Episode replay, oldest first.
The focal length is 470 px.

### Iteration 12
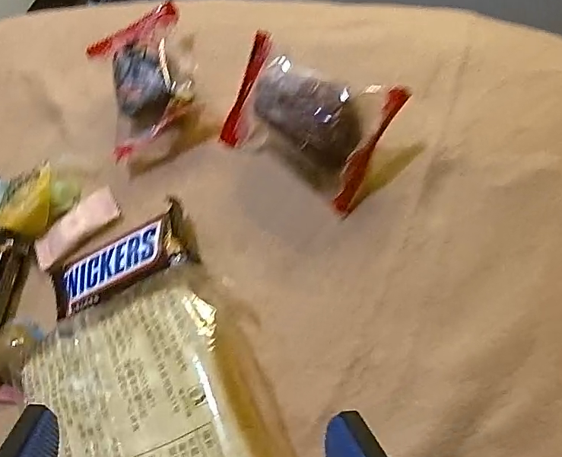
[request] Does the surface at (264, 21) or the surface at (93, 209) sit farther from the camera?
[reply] The surface at (264, 21).
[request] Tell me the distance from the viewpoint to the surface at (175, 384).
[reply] 13.7 cm.
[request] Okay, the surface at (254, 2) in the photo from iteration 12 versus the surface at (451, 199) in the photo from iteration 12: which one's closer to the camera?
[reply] The surface at (451, 199) in the photo from iteration 12.
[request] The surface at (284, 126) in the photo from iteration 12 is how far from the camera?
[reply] 17.2 cm.

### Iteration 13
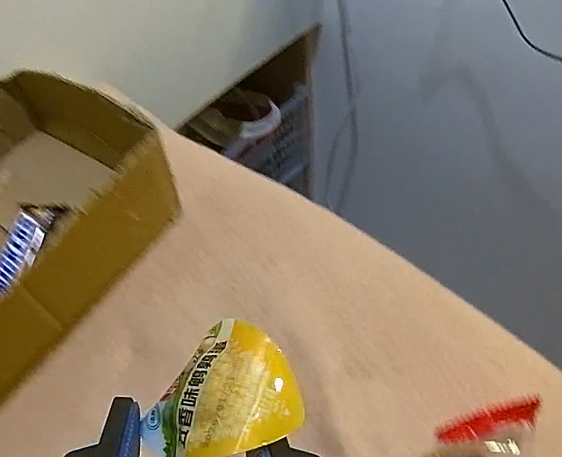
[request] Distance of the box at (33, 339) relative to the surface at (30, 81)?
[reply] 18.8 cm.

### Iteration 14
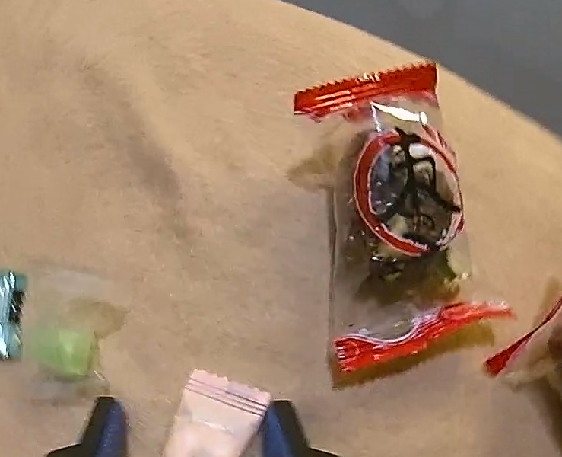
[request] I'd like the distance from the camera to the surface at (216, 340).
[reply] 11.8 cm.
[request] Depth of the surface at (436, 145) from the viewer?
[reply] 11.1 cm.
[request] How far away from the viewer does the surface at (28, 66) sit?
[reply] 14.8 cm.

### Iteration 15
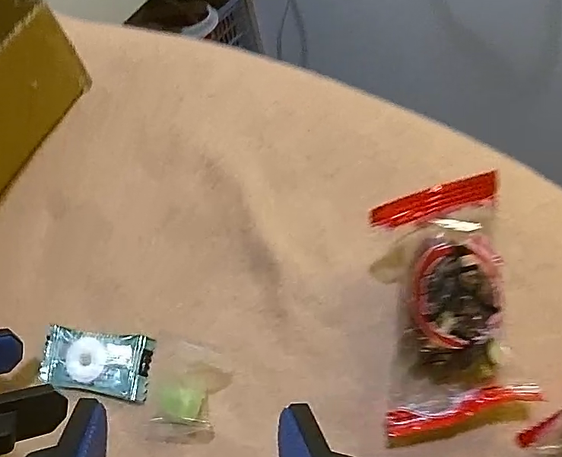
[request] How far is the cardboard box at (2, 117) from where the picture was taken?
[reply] 19.5 cm.
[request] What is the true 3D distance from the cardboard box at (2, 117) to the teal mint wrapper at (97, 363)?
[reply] 12.9 cm.

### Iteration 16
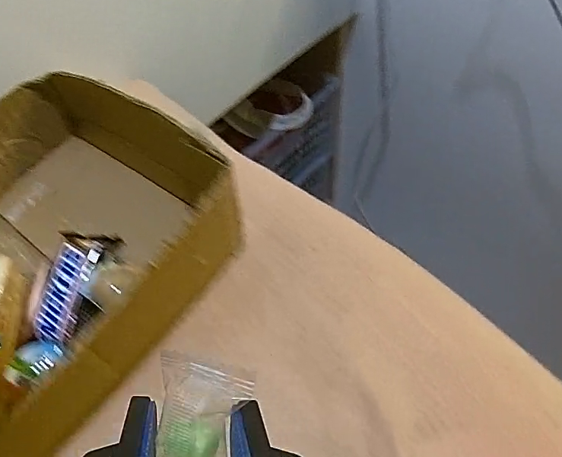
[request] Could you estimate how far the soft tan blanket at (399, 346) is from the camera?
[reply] 21.6 cm.
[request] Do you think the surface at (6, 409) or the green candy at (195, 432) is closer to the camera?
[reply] The green candy at (195, 432).
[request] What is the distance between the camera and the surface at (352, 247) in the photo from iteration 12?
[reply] 17.1 cm.

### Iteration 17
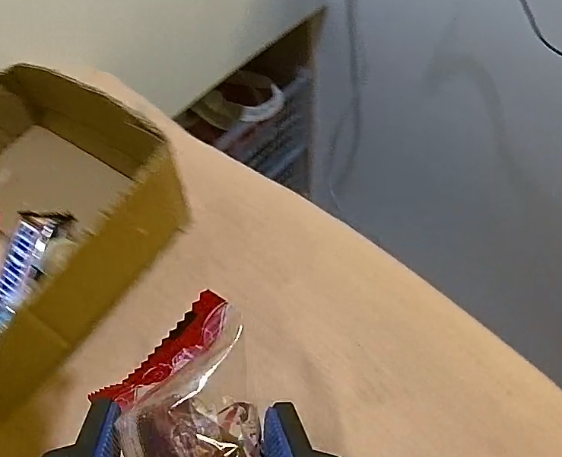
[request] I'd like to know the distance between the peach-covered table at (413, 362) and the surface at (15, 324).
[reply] 17.8 cm.
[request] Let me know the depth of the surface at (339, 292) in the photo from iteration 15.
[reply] 17.7 cm.
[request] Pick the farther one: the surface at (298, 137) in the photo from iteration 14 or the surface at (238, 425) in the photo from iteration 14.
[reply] The surface at (298, 137) in the photo from iteration 14.
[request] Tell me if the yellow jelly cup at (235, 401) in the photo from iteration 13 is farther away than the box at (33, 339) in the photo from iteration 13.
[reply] No.
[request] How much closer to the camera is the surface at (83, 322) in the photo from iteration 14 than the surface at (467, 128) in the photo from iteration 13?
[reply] 49.2 cm.
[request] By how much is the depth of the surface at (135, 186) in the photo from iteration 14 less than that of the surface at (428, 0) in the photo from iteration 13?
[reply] 37.8 cm.
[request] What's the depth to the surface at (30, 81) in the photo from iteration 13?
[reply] 28.1 cm.
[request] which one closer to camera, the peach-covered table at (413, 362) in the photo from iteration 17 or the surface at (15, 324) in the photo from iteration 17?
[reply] The surface at (15, 324) in the photo from iteration 17.
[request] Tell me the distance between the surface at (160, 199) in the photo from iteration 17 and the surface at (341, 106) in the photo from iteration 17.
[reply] 59.2 cm.
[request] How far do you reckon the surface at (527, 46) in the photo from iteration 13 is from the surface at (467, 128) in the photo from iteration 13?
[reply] 16.6 cm.
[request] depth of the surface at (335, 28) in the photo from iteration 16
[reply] 63.4 cm.
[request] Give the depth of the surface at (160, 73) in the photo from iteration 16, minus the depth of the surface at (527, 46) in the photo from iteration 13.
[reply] -6.6 cm.
